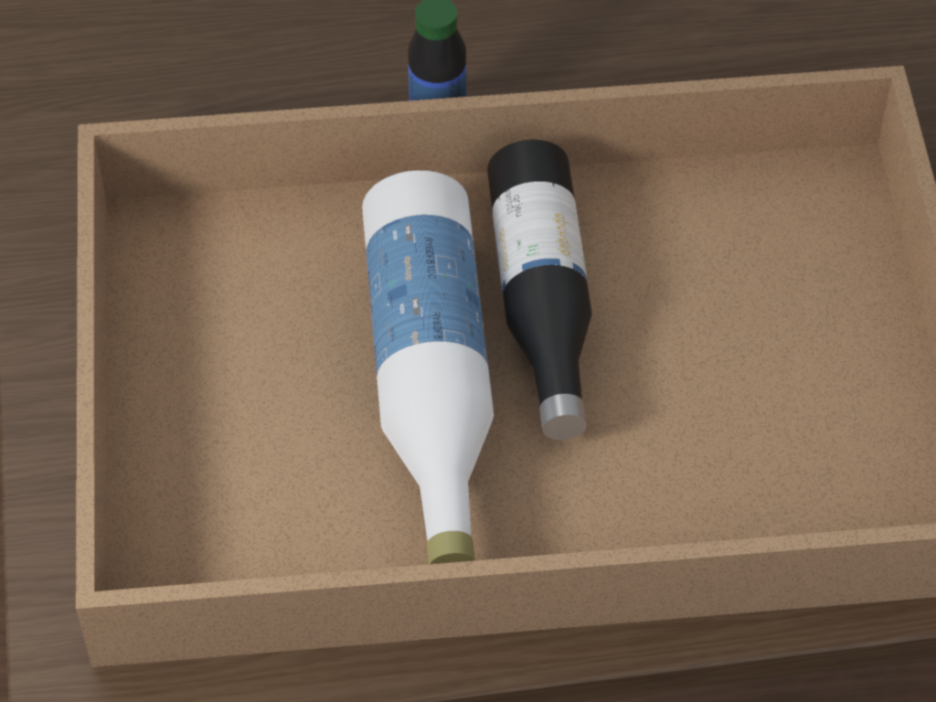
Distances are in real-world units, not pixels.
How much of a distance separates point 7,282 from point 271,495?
271 millimetres

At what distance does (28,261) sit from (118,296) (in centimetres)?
7.7

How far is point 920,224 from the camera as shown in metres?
1.70

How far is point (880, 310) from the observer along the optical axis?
1.72m

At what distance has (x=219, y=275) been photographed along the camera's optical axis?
1739mm

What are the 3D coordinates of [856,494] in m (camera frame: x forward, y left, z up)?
(1.627, -0.262, -0.097)

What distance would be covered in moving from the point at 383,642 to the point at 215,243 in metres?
0.35

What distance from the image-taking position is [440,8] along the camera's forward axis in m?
1.72

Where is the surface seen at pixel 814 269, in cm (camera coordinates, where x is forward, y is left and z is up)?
(174.0, -25.0, 5.9)

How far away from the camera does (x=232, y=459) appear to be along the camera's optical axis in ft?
5.40

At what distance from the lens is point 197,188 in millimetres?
1781

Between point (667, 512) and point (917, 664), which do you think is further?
point (917, 664)

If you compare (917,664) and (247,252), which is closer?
(247,252)

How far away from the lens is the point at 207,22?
1891 millimetres

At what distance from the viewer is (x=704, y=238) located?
5.767 ft

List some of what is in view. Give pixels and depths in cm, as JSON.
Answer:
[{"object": "bottle", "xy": [543, 274], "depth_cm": 166.3}]

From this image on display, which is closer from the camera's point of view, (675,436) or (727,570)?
(727,570)

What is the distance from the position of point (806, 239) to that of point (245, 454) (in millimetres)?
441
